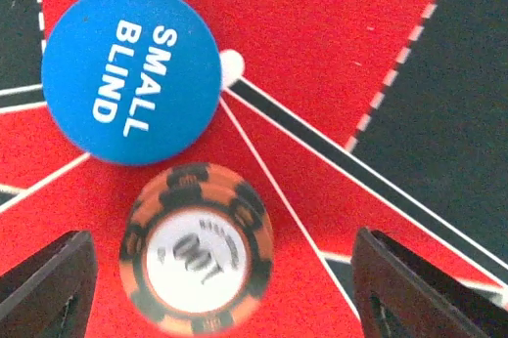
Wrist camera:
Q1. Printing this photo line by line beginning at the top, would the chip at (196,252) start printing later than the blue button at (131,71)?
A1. Yes

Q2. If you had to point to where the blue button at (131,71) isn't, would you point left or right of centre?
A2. Right

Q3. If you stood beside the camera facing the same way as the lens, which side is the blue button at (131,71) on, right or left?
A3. Left

